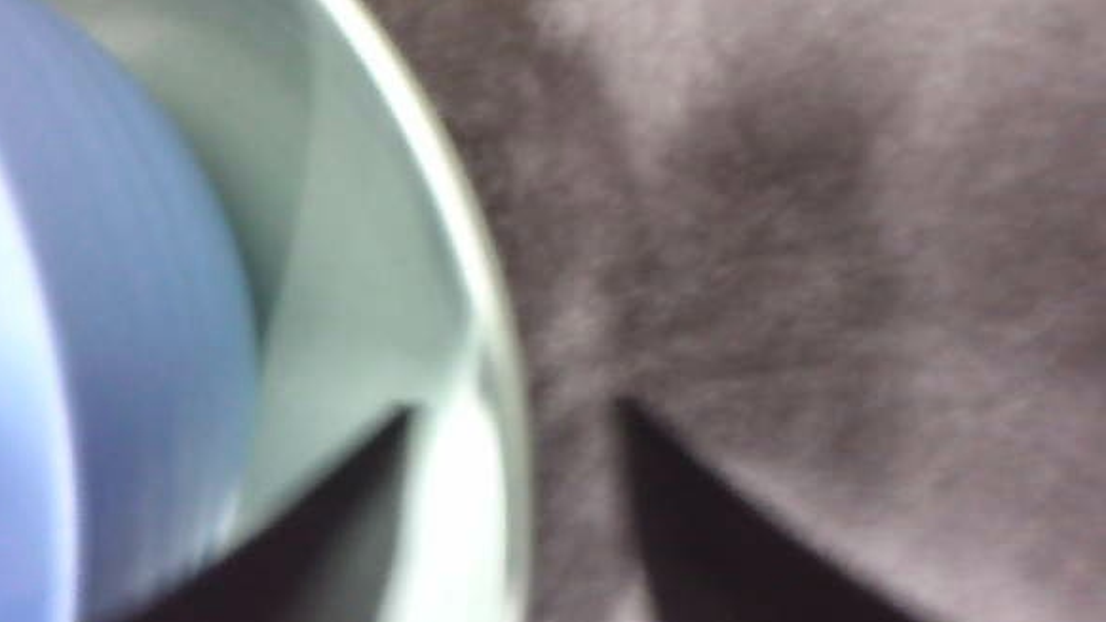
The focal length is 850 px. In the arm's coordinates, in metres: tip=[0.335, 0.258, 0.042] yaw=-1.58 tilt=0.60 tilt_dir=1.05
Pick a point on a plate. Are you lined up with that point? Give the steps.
Plate: at (384, 206)
Going straight down, the gripper lands at: (520, 428)
Gap right in the picture: about -0.016 m
Gap up in the picture: about 0.032 m
Picture right, in the arm's axes = (cos(yaw), sin(yaw)) = (cos(-1.58), sin(-1.58)) = (-0.009, -1.000)
Picture up, in the arm's axes = (-sin(yaw), cos(yaw)) = (1.000, -0.009)
Move = gap right * picture right + gap up * picture up = -0.016 * (-0.009, -1.000) + 0.032 * (1.000, -0.009) = (0.032, 0.016) m
Goal = tip + move = (0.335, 0.258) + (0.032, 0.016) = (0.367, 0.274) m
Distance to move = sqrt(0.032^2 + 0.016^2) = 0.036 m
Lined up (within 0.02 m)? 0.036 >= 0.02, so no
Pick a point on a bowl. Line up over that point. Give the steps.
Bowl: at (21, 341)
Going straight down, the gripper lands at: (520, 428)
Gap right in the picture: about -0.080 m
Gap up in the picture: about 0.007 m
Picture right, in the arm's axes = (cos(yaw), sin(yaw)) = (cos(-1.58), sin(-1.58)) = (-0.009, -1.000)
Picture up, in the arm's axes = (-sin(yaw), cos(yaw)) = (1.000, -0.009)
Move = gap right * picture right + gap up * picture up = -0.080 * (-0.009, -1.000) + 0.007 * (1.000, -0.009) = (0.008, 0.080) m
Goal = tip + move = (0.335, 0.258) + (0.008, 0.080) = (0.343, 0.338) m
Distance to move = sqrt(0.008^2 + 0.080^2) = 0.080 m
Lined up to begin with (within 0.02 m)? 0.080 >= 0.02, so no
